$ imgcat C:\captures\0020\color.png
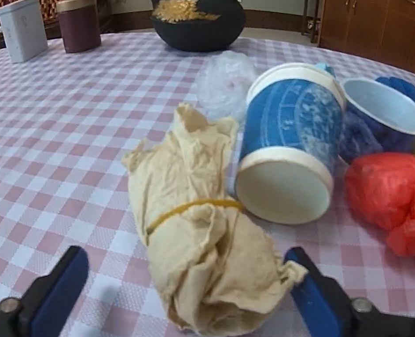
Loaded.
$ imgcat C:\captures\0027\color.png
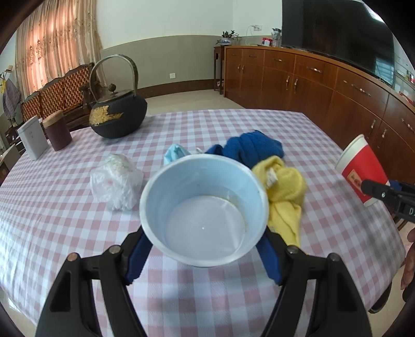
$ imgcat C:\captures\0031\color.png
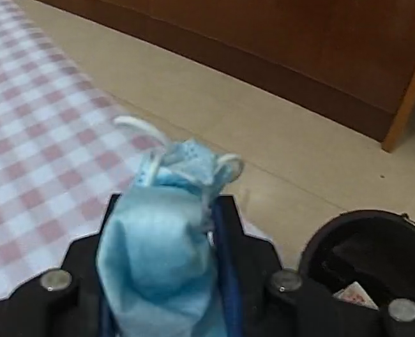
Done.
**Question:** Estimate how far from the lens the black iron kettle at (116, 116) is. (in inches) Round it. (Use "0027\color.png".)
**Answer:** 11 inches

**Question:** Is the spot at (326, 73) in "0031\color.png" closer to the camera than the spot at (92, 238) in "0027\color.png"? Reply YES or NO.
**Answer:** NO

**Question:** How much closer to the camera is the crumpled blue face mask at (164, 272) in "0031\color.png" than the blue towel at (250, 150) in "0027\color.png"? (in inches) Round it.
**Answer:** 4 inches

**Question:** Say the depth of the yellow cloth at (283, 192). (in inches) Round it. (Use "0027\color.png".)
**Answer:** 5 inches

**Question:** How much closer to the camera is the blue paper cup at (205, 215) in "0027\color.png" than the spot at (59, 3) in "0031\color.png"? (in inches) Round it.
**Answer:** 47 inches

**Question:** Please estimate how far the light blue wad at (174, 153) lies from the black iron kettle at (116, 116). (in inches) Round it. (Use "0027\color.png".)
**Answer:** 7 inches

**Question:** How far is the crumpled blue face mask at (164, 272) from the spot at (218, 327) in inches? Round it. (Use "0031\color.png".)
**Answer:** 1 inch

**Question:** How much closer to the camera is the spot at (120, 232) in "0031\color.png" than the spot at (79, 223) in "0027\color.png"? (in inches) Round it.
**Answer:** 3 inches

